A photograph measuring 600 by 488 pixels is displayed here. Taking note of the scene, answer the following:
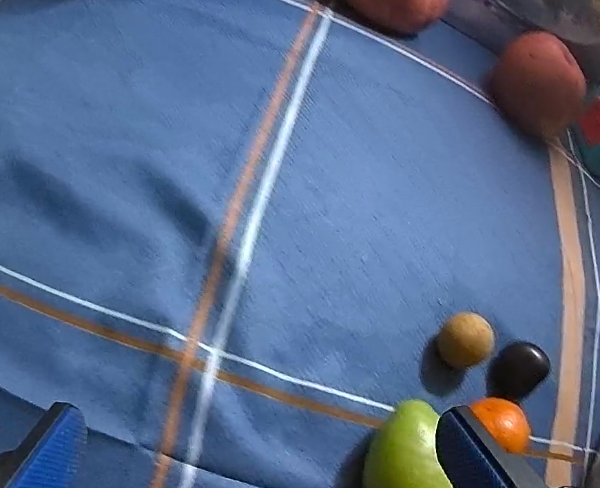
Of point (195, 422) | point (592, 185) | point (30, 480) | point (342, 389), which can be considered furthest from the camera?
point (592, 185)

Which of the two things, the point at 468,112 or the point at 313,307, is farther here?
the point at 468,112

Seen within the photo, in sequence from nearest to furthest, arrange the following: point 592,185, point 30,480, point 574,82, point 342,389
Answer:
1. point 30,480
2. point 342,389
3. point 574,82
4. point 592,185

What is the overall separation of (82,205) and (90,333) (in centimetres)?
5.2

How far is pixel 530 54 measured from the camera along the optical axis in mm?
244

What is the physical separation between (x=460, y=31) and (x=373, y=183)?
221 mm

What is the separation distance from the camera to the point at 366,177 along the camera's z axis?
20.7 cm

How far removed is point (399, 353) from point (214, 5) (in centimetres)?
22.0

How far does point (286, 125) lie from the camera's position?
20.4 cm

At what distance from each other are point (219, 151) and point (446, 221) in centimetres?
12.0

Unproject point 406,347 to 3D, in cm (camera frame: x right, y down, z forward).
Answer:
(4.7, 4.5, 17.8)

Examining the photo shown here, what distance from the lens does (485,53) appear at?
319 mm

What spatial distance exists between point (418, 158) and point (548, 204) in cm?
11.3

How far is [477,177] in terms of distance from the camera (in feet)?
0.778

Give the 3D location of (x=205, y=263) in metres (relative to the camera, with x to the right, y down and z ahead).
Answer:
(-0.037, 0.008, 0.162)

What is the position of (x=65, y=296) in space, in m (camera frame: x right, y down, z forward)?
(-0.086, 0.018, 0.138)

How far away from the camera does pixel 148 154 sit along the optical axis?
0.563 feet

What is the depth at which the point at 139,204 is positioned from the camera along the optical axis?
16.2cm

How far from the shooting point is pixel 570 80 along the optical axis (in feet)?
0.781

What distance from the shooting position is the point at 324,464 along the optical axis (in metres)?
0.147

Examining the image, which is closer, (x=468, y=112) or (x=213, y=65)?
(x=213, y=65)

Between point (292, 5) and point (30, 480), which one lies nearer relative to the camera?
point (30, 480)

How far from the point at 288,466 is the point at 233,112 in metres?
0.159
